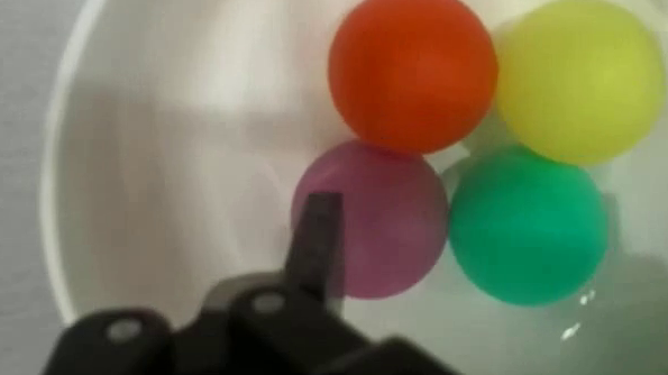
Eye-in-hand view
> From the camera's spot, on which side of the purple ball at [391, 186] should I tell someone to look for the green ball at [525, 215], left or right?
right
> Suppose the yellow ball at [580, 54] leans over sideways onto the red-orange ball at [411, 54]. Which side of the yellow ball at [580, 54] should be propped, left or right, camera's view?
left
> Reading the image from its left edge, does the purple ball at [391, 186] come later than the yellow ball at [580, 54]?
no
> Split the photo with one vertical cut so the red-orange ball at [411, 54] and the green ball at [525, 215] land in different parts: is the red-orange ball at [411, 54] in the left or right part?
left
